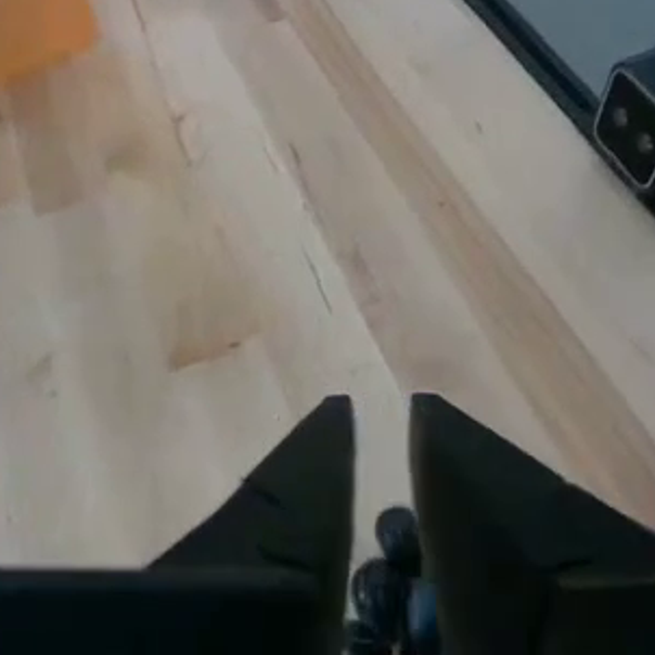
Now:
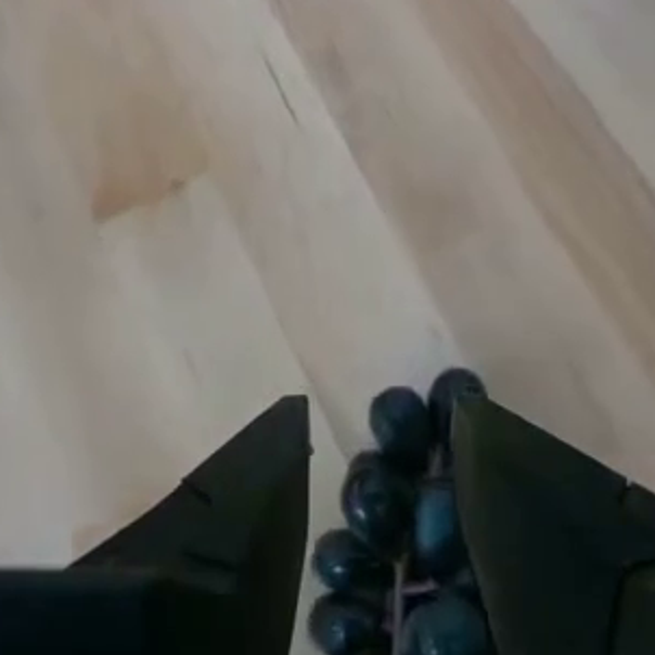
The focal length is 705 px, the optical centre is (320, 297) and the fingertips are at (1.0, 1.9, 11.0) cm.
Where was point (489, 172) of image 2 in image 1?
[475, 350]
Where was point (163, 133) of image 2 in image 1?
[226, 307]
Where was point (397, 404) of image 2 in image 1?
[398, 521]
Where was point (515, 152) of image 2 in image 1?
[495, 337]
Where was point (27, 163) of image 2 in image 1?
[120, 324]
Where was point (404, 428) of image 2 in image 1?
[402, 537]
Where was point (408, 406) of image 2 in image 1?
[406, 521]
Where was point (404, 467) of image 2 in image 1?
[401, 569]
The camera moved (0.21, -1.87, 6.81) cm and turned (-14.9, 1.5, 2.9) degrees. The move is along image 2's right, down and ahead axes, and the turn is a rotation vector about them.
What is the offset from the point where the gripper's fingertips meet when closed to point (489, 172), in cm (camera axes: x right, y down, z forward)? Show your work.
Same point in image 1: (475, 350)
Lens distortion: small
With the camera's turn undone = (475, 350) rotated by (14.9, -1.5, -2.9) degrees = (456, 158)
Disparity in x = 456 − 489 = -33 px
Pixels from centre = 456 − 320 = 136 px
Depth = (focal length × move right − pixels from centre × move ahead) / disparity = (705 × 0.21 − 136 × 6.81) / (-33) = (148.05 − 926.16) / (-33) = -778.11 / (-33) = 23.6 cm
Right of the camera = (x − centre x) × depth / focal length = (489 − 320) × 23.6 / 705 = 5.7 cm
Down from the camera = (y − centre y) × depth / focal length = (172 − 297) × 23.6 / 705 = -4.2 cm
From the fingertips = (right, down, depth) − fingertips = (5.7, -4.2, 23.6) − (1.0, 1.9, 11.0) = (4.7, -6.1, 12.6) cm
Between the fingers? no
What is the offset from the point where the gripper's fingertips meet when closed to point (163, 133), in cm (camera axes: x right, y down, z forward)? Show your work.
Same point in image 1: (226, 307)
Lens distortion: small
With the camera's turn undone = (226, 307) rotated by (14.9, -1.5, -2.9) degrees = (200, 125)
Disparity in x = 200 − 163 = 37 px
Pixels from centre = 200 − 320 = -120 px
Depth = (focal length × move right − pixels from centre × move ahead) / disparity = (705 × 0.21 − (-120) × 6.81) / 37 = (148.05 − (-817.2)) / 37 = 965.25 / 37 = 26.1 cm
Right of the camera = (x − centre x) × depth / focal length = (163 − 320) × 26.1 / 705 = -5.8 cm
Down from the camera = (y − centre y) × depth / focal length = (133 − 297) × 26.1 / 705 = -6.1 cm
From the fingertips = (right, down, depth) − fingertips = (-5.8, -6.1, 26.1) − (1.0, 1.9, 11.0) = (-6.8, -8.0, 15.1) cm
Between the fingers? no
